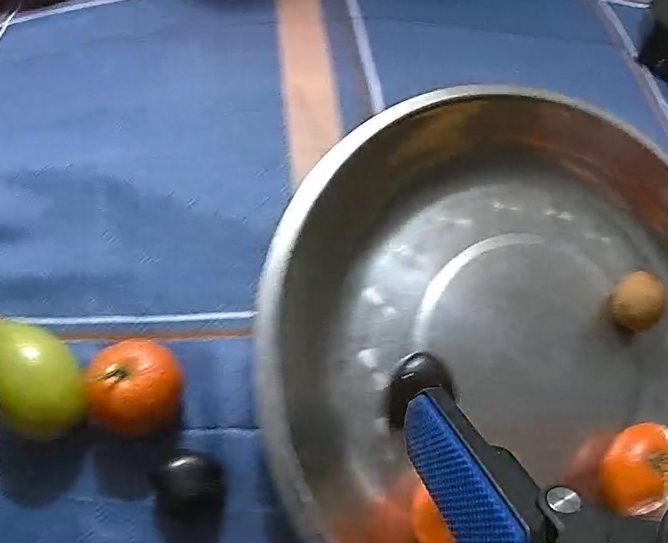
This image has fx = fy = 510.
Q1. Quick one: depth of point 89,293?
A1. ~8 inches.

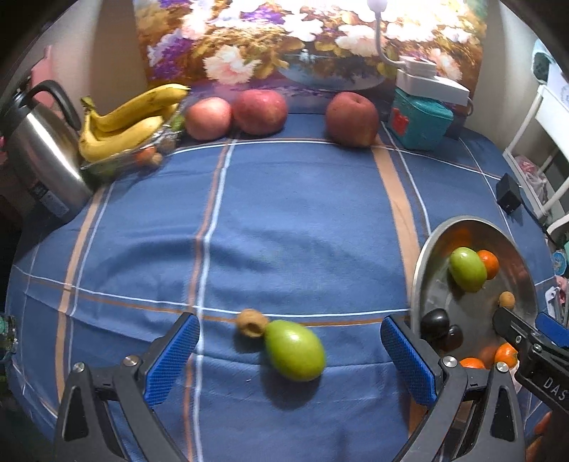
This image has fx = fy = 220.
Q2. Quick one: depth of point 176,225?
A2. ~8 inches.

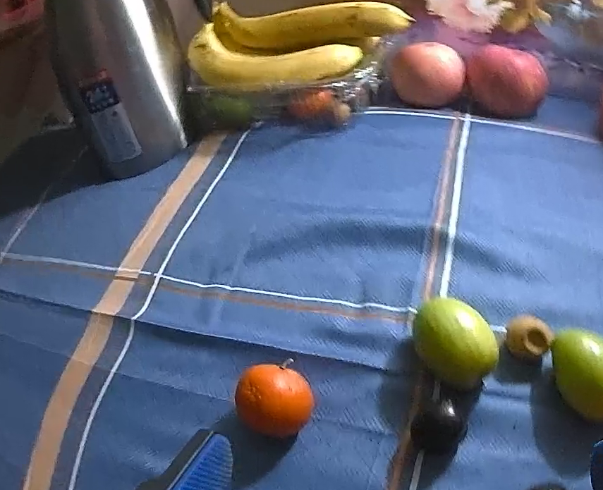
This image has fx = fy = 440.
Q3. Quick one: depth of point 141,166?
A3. ~16 inches.

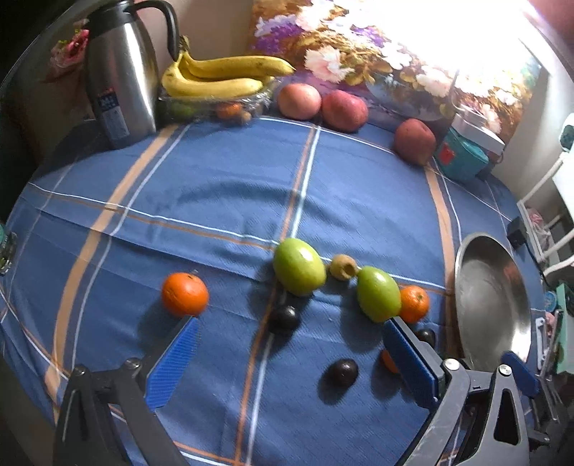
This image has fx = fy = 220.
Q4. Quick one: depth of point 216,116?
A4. ~11 inches.

